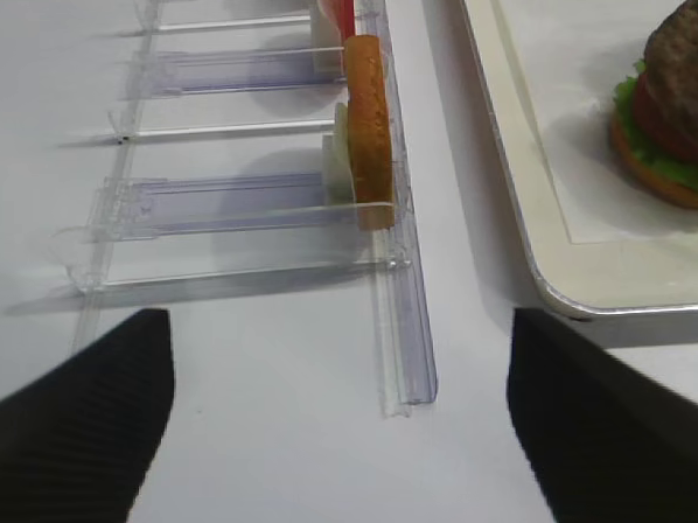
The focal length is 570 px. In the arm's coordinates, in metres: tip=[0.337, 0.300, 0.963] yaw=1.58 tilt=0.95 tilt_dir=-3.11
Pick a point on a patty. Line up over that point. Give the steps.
Patty: at (679, 49)
Going straight down, the gripper lands at: (348, 488)
Offset right in the picture ≈ 0.194 m
Offset up in the picture ≈ 0.218 m
Picture right, in the arm's axes = (cos(yaw), sin(yaw)) = (cos(1.58), sin(1.58)) = (-0.009, 1.000)
Picture up, in the arm's axes = (-sin(yaw), cos(yaw)) = (-1.000, -0.009)
Move = offset right × picture right + offset up × picture up = 0.194 × (-0.009, 1.000) + 0.218 × (-1.000, -0.009) = (-0.220, 0.192) m
Goal = tip + move = (0.337, 0.300) + (-0.220, 0.192) = (0.117, 0.492) m
Distance to move = √((-0.220)² + 0.192²) = 0.292 m
Lined up before moving (within 0.02 m)? 0.292 ≥ 0.02, so no
